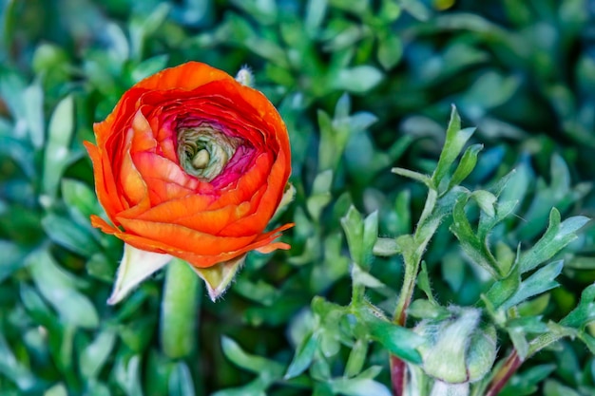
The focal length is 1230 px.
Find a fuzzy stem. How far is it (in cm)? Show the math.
Location: (411, 283)
Endpoints: (393, 393), (431, 188)
Apparent size = √((431 − 393)² + (393 − 188)²) = 208 px
Physical size ≈ 5.7 cm
Distance from the camera = focal length × physical size / apparent size = 1230 × 5.7 / 208 = 33.7 cm
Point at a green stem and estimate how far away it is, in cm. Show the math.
Location: (180, 311)
Endpoints: (177, 358), (182, 260)
Apparent size = √((182 − 177)² + (358 − 260)²) = 98 px
Physical size ≈ 3.0 cm
Distance from the camera = focal length × physical size / apparent size = 1230 × 3.0 / 98 = 37.7 cm
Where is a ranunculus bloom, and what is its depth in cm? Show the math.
Location: (190, 172)
Endpoints: (116, 301), (217, 69)
Apparent size = √((217 − 116)² + (301 − 69)²) = 253 px
Physical size ≈ 6.6 cm
Distance from the camera = focal length × physical size / apparent size = 1230 × 6.6 / 253 = 32.1 cm
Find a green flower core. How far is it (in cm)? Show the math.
Location: (204, 151)
Endpoints: (178, 147), (233, 155)
Apparent size = √((233 − 178)² + (155 − 147)²) = 56 px
Physical size ≈ 1.5 cm
Distance from the camera = focal length × physical size / apparent size = 1230 × 1.5 / 56 = 32.9 cm
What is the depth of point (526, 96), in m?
0.465
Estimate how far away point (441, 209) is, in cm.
33.6
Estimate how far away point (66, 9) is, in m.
0.474
